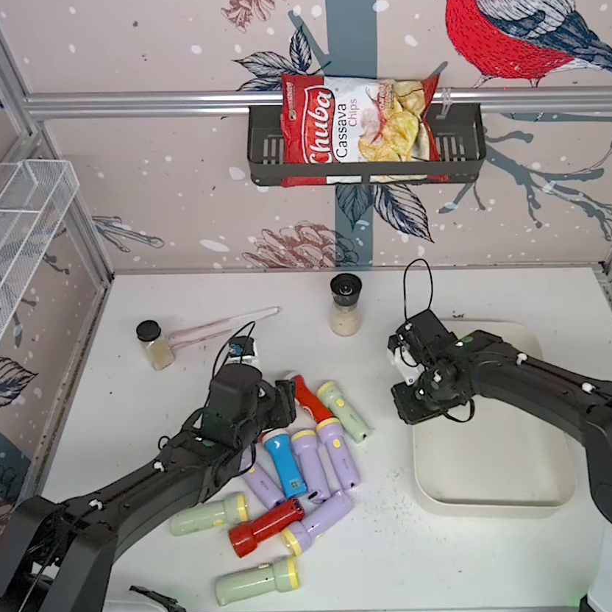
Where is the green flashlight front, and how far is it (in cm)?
(283, 573), 78.1 cm
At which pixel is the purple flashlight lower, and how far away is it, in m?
(318, 519), 0.839 m
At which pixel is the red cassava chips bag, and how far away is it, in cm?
(325, 118), 88.4 cm
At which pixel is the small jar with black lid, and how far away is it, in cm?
(159, 350), 101.9 cm
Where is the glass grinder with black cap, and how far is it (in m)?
(346, 318), 1.084 m
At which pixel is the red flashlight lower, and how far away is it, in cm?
(244, 539), 81.7 cm
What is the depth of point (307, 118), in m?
0.878
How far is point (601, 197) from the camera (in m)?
1.133
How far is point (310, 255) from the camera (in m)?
1.260
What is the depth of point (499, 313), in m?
1.159
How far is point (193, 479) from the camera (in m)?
0.597
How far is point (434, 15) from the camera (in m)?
0.875
